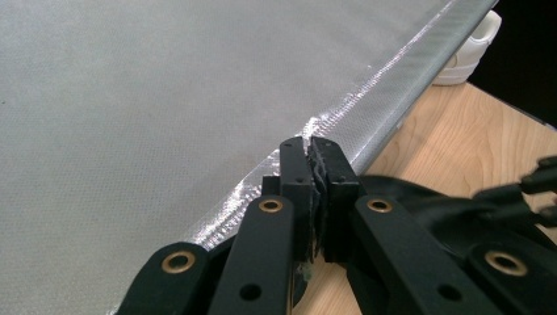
[request] Is it the case that pixel x=15, y=75 lies farther from the camera than pixel x=461, y=80? (yes/no)
[reply] No.
[request] Estimate how far pixel x=390, y=265 lies from pixel x=461, y=80 in the physical scene.
[reply] 52 centimetres.
[request] Pixel x=390, y=265 or pixel x=80, y=169: which one is nearer the camera?
[reply] Pixel x=390, y=265.
[request] How far off is pixel x=92, y=92 from whoever took this picture?
[reply] 13 centimetres.
[request] Roughly how far is pixel x=530, y=143 from pixel x=352, y=143 in the actual scene?
[reply] 46 centimetres.
[request] Compute the depth of pixel x=352, y=143 in camera coordinates.
[reply] 13 centimetres.
